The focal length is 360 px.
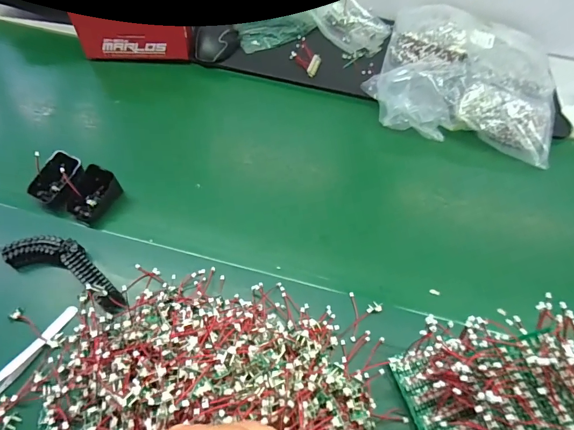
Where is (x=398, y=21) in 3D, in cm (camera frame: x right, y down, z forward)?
(23.9, -41.5, 77.2)

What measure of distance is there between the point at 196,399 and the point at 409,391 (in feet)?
0.676

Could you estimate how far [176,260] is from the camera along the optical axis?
17.86 inches

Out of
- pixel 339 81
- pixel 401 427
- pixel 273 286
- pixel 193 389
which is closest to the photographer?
pixel 193 389

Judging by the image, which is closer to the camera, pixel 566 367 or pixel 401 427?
pixel 566 367

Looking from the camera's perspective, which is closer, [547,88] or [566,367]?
[566,367]

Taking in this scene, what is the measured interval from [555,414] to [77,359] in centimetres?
43.4

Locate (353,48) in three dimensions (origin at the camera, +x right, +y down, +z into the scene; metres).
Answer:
(0.140, -0.352, 0.761)

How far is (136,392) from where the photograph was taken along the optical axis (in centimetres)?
30.7

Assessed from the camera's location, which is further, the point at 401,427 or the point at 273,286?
the point at 273,286

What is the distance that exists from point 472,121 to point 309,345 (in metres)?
0.444

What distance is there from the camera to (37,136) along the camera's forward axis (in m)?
1.013

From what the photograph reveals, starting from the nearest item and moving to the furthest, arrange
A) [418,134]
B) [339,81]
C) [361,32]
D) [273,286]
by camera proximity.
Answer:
[273,286], [418,134], [339,81], [361,32]

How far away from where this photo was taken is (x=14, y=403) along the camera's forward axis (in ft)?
1.107

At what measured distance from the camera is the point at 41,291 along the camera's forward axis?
1.369 feet

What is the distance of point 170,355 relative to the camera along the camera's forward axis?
0.323 meters

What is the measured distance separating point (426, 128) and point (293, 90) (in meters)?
0.255

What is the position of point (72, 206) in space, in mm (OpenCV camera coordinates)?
(-280, -12, 471)

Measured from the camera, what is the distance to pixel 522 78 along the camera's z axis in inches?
24.28

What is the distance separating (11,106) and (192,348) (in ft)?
3.305

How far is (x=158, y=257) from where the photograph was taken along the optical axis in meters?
0.453

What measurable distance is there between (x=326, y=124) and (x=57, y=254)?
1.619ft

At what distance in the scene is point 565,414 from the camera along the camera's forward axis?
0.292 m
